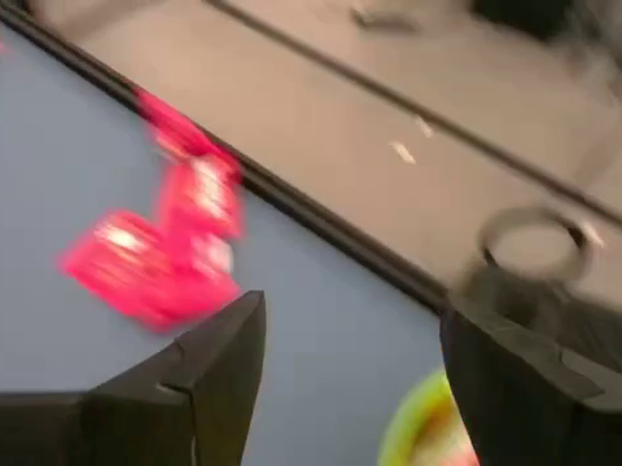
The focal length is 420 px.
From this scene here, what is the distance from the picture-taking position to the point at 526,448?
0.07 metres

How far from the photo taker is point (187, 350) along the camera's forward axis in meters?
0.07

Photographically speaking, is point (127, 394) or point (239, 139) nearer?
point (127, 394)

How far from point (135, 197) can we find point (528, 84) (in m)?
1.92

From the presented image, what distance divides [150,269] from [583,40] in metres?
2.44

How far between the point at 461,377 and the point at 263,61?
1.86 meters

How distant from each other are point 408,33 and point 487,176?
86.4 centimetres

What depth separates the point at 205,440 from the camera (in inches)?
2.50

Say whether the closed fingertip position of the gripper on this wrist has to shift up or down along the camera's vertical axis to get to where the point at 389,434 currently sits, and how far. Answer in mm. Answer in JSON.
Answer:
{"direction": "down", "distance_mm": 125}

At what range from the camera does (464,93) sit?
1.76 metres

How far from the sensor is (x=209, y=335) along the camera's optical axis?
0.251 ft

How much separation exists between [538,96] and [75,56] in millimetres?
1858

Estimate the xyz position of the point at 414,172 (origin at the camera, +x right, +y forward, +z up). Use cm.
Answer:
(37.4, 151.6, 21.9)

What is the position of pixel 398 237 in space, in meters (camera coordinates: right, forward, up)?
(0.287, 1.371, -0.015)

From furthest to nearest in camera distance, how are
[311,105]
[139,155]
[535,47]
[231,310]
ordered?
[535,47], [311,105], [139,155], [231,310]

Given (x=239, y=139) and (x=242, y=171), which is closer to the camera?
(x=242, y=171)

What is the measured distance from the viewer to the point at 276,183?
1.261 ft

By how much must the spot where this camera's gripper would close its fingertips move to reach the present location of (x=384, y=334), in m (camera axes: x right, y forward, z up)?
(0.046, 0.225, -0.062)

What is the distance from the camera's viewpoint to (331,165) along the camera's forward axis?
150.7 cm

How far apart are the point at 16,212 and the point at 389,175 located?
126.8 cm

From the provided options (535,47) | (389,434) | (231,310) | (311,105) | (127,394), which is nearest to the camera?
(127,394)

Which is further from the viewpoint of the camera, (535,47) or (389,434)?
(535,47)

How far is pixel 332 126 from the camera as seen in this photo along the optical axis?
1.61 m

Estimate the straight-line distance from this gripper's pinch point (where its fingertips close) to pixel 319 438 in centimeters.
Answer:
22.3

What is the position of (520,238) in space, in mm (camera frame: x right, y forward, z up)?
(710, 1403, -20)

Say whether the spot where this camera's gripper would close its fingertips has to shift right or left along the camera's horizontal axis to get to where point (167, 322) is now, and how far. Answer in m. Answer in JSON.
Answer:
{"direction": "left", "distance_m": 0.120}

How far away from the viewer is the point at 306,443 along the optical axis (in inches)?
11.47
